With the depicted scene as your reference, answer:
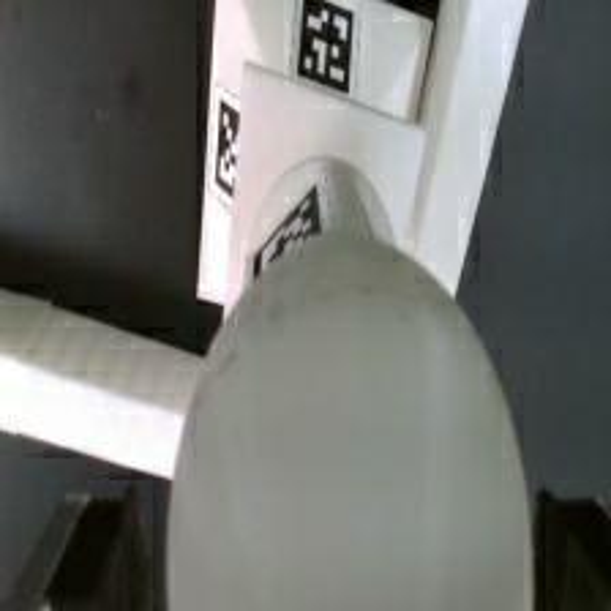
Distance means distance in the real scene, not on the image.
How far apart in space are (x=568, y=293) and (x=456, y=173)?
9.8 centimetres

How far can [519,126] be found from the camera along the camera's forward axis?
0.20 meters

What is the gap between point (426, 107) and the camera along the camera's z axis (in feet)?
0.57

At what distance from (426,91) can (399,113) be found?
14 millimetres

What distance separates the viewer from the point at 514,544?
0.07m

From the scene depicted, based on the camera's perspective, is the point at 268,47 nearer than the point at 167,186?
Yes

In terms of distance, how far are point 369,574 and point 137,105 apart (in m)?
0.16

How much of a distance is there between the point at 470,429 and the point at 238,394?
0.115 ft

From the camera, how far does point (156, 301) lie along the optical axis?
0.680 ft

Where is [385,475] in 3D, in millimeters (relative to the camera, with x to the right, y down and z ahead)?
(11, 14, 62)

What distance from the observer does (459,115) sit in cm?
16.2

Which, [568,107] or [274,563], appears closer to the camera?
[274,563]

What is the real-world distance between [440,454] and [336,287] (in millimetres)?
21

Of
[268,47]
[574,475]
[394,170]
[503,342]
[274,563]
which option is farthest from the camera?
[574,475]

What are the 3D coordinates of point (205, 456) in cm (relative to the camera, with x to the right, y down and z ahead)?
(-1.6, 1.3, 6.5)

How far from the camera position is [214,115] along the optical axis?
6.93 inches

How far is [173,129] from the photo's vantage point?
188 mm

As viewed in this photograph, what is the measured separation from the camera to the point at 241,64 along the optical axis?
0.17m

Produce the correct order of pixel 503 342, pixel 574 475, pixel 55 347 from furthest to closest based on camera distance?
pixel 574 475 > pixel 503 342 > pixel 55 347

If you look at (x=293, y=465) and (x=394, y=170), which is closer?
(x=293, y=465)

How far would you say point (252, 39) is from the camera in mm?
163

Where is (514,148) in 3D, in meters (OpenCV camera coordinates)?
(0.095, -0.040, 0.202)
